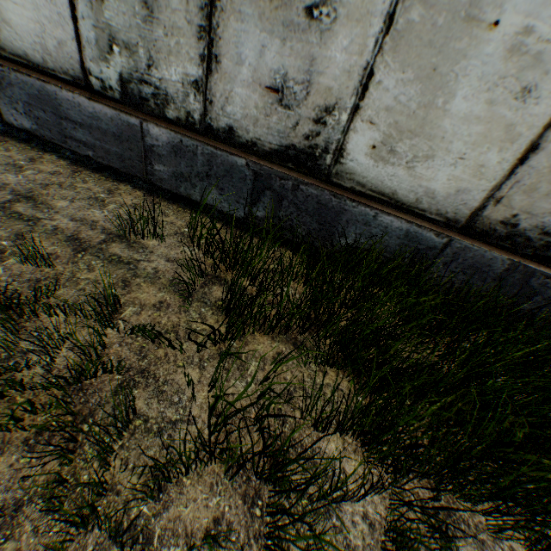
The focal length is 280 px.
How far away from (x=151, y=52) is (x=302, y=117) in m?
1.38

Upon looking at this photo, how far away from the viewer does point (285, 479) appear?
1367mm

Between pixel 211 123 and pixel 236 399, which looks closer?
pixel 236 399

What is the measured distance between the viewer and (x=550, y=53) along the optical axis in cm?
162

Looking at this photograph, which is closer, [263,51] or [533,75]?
[533,75]

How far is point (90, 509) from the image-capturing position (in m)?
1.21

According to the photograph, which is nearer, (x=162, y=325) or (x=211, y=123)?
(x=162, y=325)

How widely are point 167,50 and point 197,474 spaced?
119 inches

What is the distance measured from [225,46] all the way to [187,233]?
159cm

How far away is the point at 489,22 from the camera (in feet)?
5.32

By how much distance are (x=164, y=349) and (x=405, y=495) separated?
1.73 meters

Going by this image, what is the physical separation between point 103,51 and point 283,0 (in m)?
1.64

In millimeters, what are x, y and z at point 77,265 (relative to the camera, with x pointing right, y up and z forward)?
(-1588, 80, 2215)

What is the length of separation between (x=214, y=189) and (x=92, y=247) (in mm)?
1237

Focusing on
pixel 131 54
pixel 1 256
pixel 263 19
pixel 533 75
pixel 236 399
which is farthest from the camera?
pixel 131 54

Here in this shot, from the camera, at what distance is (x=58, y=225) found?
2.47 metres

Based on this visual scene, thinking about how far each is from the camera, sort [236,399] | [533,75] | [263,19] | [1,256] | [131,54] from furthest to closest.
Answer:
[131,54] > [1,256] > [263,19] > [533,75] > [236,399]

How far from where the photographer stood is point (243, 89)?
2234 mm

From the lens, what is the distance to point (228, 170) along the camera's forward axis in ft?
8.71

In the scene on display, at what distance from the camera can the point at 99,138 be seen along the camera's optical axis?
2.89m

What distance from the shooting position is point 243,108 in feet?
7.61

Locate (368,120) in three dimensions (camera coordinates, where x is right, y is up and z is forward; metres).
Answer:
(0.70, 1.18, 2.10)

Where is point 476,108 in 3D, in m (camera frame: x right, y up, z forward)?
(1.36, 1.13, 1.86)
